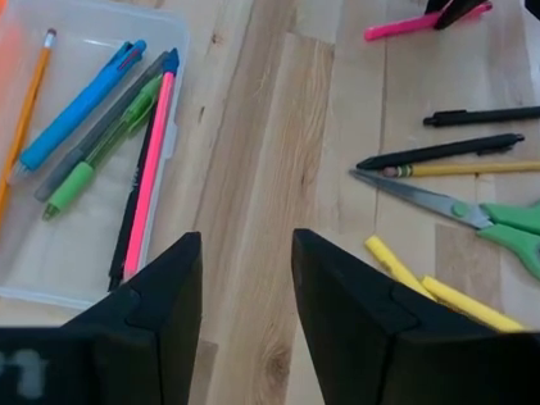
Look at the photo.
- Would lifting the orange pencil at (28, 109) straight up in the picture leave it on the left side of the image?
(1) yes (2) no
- (1) yes
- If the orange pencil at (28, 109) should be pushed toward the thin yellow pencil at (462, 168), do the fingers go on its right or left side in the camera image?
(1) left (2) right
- (1) left
